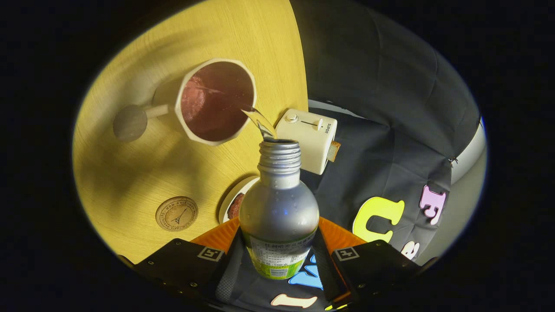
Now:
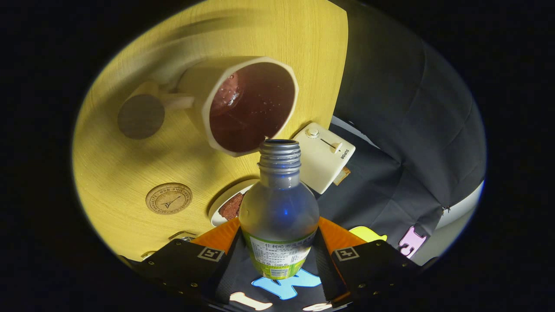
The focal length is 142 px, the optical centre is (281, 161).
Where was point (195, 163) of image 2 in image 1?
[189, 173]
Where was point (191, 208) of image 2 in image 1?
[201, 219]
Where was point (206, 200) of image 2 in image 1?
[212, 208]
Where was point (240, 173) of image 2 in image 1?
[236, 174]
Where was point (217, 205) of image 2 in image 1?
[225, 209]
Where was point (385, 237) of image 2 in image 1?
[402, 204]
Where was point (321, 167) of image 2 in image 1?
[309, 146]
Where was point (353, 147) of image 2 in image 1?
[334, 120]
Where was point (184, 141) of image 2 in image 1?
[172, 154]
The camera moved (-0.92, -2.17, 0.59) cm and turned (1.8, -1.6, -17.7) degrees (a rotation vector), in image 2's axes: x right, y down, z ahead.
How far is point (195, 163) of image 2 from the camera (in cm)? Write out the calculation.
Same point in image 1: (189, 173)
Lens distortion: too large to triangulate
Depth ~ 19.3 cm
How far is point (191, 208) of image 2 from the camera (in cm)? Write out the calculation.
Same point in image 1: (201, 219)
Lens distortion: too large to triangulate
Depth ~ 24.7 cm
